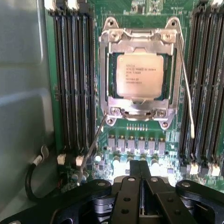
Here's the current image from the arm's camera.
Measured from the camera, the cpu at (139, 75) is 16.7 cm away.
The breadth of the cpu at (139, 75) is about 4.3 cm.
